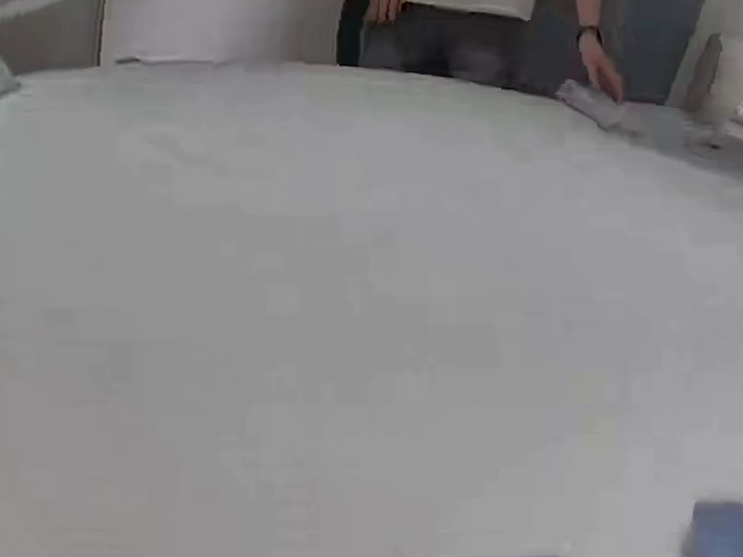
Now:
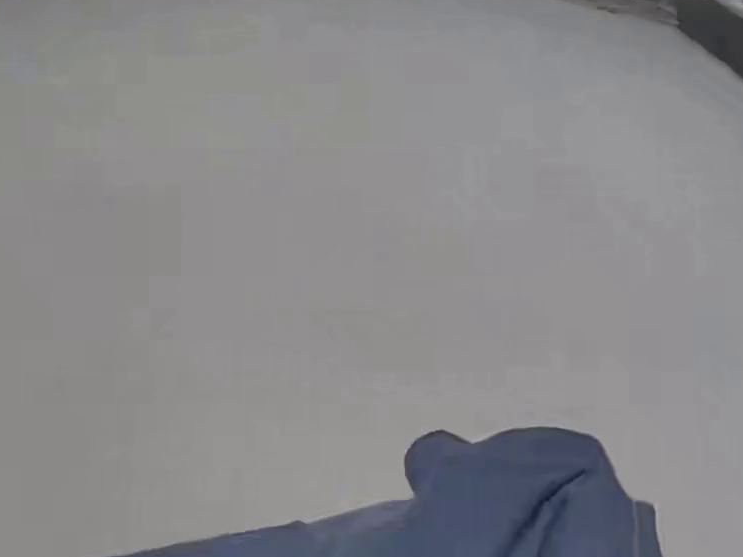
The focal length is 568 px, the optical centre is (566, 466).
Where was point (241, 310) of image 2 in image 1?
[456, 349]
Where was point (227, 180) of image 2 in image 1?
[420, 254]
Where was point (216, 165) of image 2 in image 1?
[406, 241]
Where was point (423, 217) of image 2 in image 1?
[588, 307]
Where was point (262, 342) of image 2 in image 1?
[479, 374]
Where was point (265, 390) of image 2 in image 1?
[488, 407]
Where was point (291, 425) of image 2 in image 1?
[514, 435]
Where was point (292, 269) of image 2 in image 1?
[493, 327]
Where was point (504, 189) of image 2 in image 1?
[644, 295]
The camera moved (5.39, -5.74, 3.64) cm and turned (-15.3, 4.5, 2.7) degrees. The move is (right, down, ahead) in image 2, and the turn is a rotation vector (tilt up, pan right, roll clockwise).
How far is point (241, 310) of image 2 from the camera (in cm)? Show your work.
In image 1: (456, 349)
Lens distortion: too large to triangulate
Depth by eye ≈ 19.9 cm
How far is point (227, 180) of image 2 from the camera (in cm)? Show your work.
In image 1: (420, 254)
Lens distortion: too large to triangulate
Depth by eye ≈ 23.5 cm
